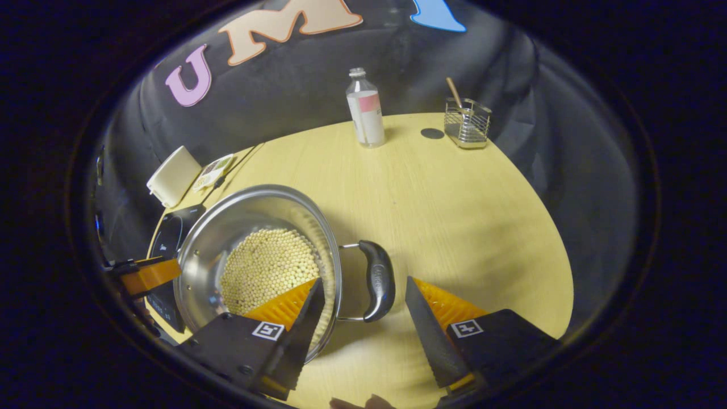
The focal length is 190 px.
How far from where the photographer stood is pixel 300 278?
8.23 inches

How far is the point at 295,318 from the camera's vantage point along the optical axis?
83 mm

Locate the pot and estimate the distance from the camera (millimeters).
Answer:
[250, 219], 246 millimeters

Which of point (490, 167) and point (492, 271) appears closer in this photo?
point (492, 271)

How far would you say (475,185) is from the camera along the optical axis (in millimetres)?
264

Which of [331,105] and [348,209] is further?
[331,105]

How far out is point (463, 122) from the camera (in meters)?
0.28

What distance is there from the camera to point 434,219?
24.1 cm

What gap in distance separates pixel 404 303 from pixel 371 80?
1.788 ft

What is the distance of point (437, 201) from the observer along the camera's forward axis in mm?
260

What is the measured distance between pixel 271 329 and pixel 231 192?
44.7 centimetres

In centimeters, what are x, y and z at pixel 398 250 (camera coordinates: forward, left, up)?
(22.2, -4.3, -5.9)

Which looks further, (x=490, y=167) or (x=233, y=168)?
(x=233, y=168)

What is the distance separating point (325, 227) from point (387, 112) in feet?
1.55

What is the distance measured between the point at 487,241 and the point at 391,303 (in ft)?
0.56

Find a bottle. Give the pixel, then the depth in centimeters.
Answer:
(364, 108), 29.7 centimeters

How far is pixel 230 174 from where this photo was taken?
1.432ft

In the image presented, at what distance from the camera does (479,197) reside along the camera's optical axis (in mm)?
249

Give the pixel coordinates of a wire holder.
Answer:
(467, 122)

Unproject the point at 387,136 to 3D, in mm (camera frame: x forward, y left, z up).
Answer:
(398, -54, 195)
